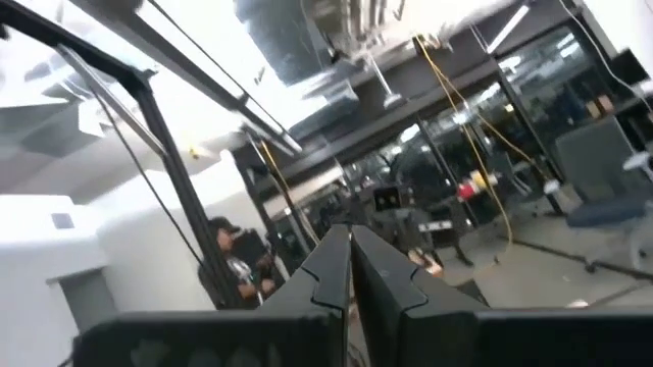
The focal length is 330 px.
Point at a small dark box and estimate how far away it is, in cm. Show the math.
Position in the image: (386, 199)
Endpoints: (373, 200), (399, 197)
Apparent size = √((399 - 373)² + (200 - 197)²) = 26 px
True size ≈ 4.1 cm
Depth = focal length · true size / apparent size = 330 · 4.1 / 26 = 52.0 cm
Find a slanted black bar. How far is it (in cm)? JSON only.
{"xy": [182, 177], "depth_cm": 80.7}
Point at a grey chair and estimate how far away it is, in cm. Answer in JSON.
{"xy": [610, 174], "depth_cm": 257.6}
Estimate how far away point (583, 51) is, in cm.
407.6
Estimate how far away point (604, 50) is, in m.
3.974
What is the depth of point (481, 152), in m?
4.410
